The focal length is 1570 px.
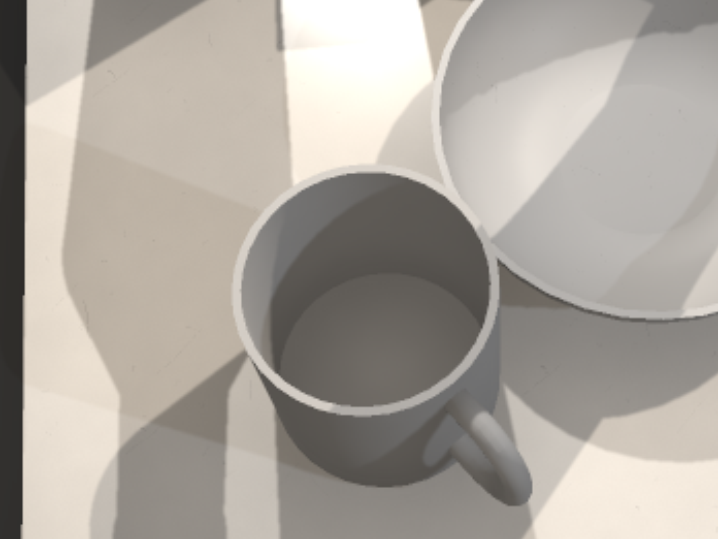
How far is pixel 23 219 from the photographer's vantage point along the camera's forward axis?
64.3 cm

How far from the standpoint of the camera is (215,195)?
25.30 inches

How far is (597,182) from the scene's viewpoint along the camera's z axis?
0.626m

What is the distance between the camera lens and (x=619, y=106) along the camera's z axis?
2.091 feet

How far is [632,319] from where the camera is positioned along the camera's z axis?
0.564 m

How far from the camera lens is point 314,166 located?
2.112 feet

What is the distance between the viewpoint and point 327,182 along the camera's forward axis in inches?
20.99

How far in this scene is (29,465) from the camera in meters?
0.608
